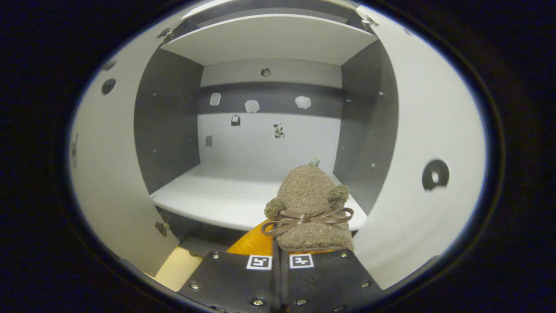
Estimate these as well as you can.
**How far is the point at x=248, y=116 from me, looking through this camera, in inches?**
roughly 16.7 inches

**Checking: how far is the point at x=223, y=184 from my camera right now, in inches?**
roughly 14.0 inches

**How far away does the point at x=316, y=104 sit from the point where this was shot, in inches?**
roughly 15.9 inches

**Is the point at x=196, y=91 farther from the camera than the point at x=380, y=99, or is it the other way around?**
the point at x=196, y=91

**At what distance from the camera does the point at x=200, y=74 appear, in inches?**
roughly 14.0 inches

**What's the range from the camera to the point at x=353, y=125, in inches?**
roughly 12.8 inches

